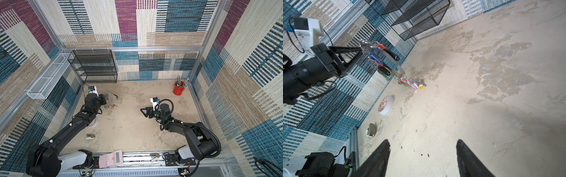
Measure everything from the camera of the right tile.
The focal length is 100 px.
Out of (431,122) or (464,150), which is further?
(431,122)

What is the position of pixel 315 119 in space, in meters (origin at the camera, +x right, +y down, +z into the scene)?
(-0.596, 0.169, 0.552)

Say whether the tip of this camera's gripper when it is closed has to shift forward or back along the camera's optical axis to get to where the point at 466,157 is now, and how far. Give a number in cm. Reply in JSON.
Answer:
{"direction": "back", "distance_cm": 2.3}

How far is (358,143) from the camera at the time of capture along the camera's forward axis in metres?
0.499

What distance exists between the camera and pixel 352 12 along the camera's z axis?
0.547 metres

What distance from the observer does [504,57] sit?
23.0 centimetres

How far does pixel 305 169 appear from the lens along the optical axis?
0.299 m

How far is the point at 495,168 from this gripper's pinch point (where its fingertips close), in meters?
0.137

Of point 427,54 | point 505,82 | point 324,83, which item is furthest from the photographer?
point 427,54

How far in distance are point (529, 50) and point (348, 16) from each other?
0.767 m

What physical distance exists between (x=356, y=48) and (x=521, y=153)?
16.47 inches

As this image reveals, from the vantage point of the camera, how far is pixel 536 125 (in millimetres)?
143

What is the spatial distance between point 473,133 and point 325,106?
0.752 meters

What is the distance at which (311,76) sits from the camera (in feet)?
0.762

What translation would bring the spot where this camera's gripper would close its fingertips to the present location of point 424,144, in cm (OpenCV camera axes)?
(0.4, 8.4, 15.5)

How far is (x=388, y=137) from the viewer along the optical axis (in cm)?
36.3

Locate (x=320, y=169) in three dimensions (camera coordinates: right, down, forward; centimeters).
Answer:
(-32.6, 24.3, 31.5)

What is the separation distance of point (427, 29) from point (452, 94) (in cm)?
32.8

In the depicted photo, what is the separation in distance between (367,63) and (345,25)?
0.212 m

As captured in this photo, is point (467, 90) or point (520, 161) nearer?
point (520, 161)

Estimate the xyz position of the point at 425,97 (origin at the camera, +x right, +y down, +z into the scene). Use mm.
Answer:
(8, 31, 344)

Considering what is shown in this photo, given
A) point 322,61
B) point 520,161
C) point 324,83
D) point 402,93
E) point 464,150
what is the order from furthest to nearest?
point 402,93 → point 324,83 → point 322,61 → point 520,161 → point 464,150

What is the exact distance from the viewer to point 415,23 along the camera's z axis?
65.9 cm

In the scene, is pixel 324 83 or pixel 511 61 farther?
pixel 324 83

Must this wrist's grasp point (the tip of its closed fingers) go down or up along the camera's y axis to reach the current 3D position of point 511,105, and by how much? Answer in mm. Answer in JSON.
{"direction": "up", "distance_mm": 20}

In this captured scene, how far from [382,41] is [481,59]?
64.0 cm

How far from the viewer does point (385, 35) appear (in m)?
0.688
